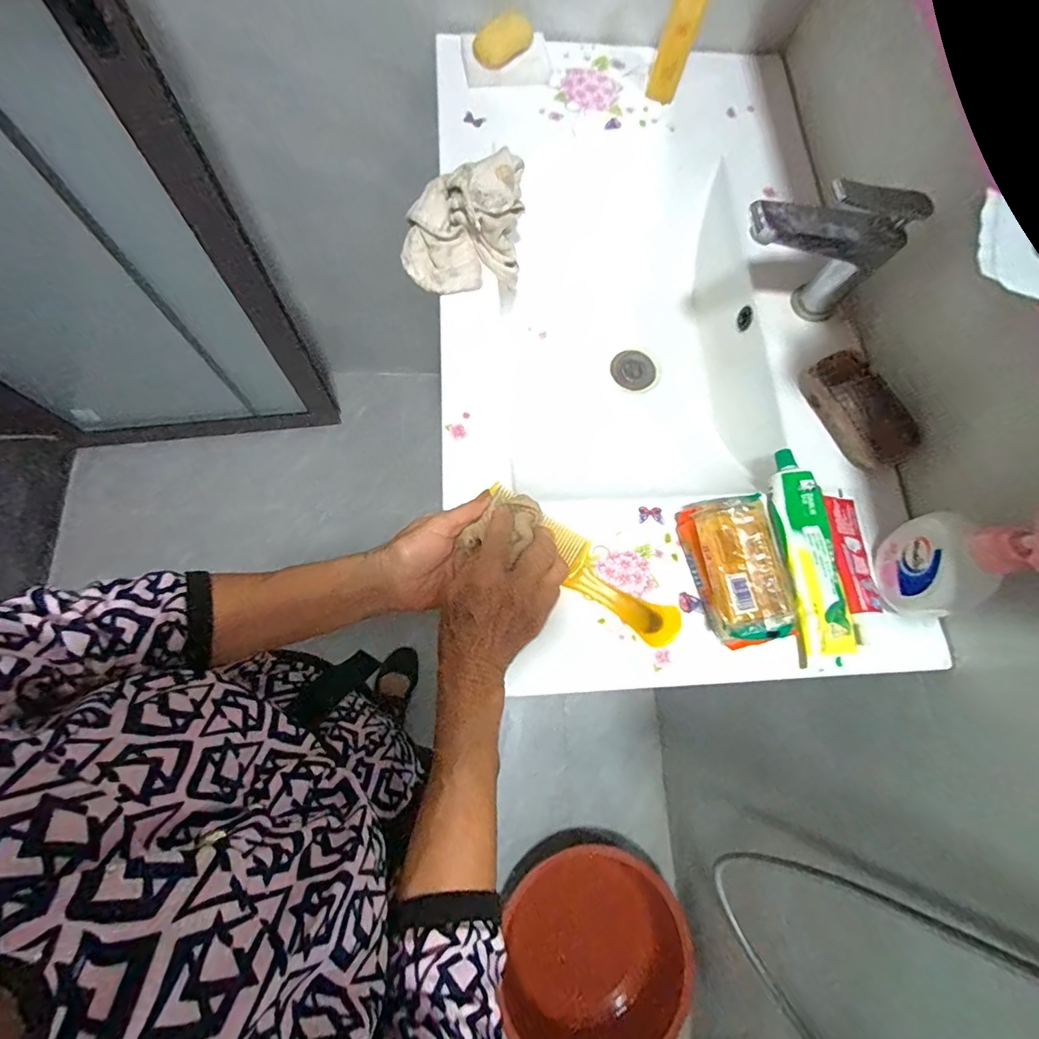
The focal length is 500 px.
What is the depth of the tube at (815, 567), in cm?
46.3
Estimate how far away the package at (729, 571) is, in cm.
43.3
